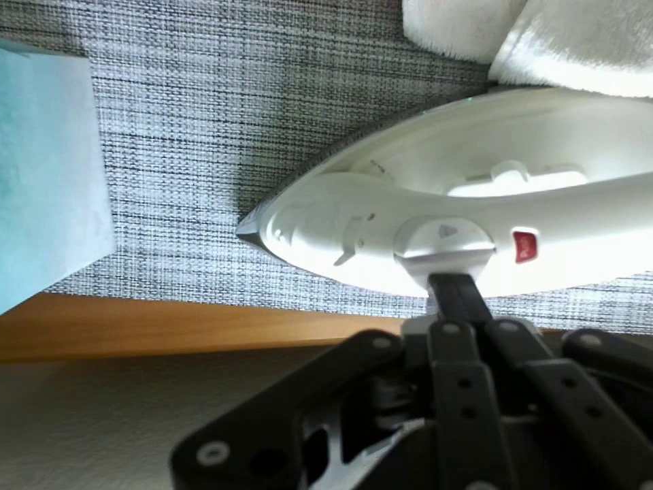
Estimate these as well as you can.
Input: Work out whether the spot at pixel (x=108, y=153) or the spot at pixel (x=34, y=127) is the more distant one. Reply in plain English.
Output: The spot at pixel (x=108, y=153) sits farther back.
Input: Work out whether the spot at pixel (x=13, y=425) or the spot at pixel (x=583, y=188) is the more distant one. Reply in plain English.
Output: The spot at pixel (x=13, y=425) sits farther back.
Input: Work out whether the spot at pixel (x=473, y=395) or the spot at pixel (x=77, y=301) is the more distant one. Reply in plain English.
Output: The spot at pixel (x=77, y=301) sits farther back.
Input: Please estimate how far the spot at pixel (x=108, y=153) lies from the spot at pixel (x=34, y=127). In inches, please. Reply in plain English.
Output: I'd say 2.6 in.
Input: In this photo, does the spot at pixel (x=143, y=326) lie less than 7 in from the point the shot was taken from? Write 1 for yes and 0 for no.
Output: 0
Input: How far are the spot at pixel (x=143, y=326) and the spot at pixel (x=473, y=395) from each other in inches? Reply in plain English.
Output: I'd say 10.4 in.
